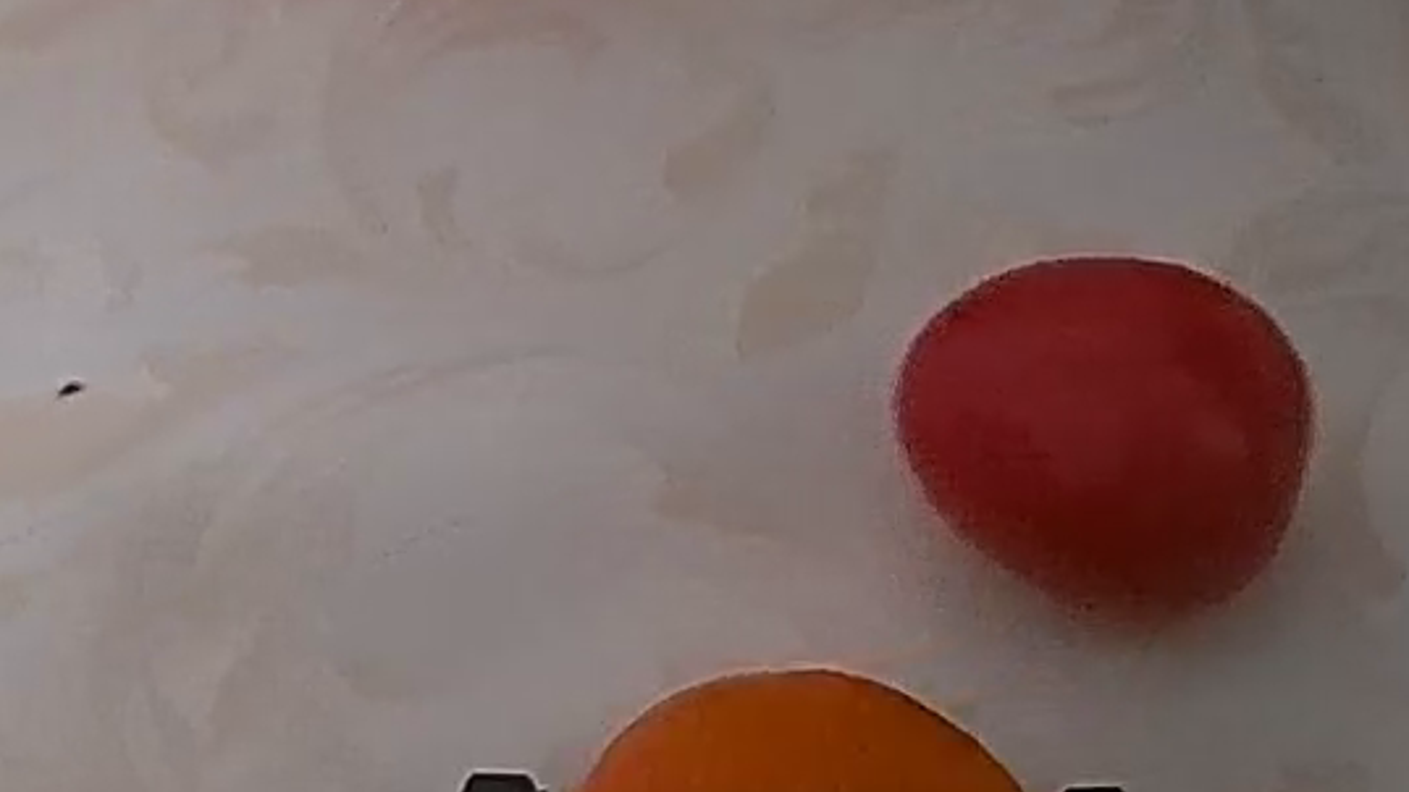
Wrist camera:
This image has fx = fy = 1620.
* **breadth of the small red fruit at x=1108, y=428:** 34 mm
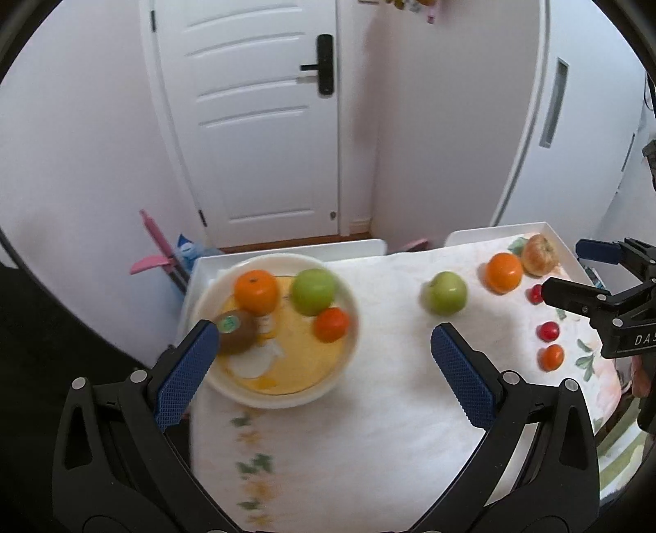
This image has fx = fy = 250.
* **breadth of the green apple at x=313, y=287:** 50 mm
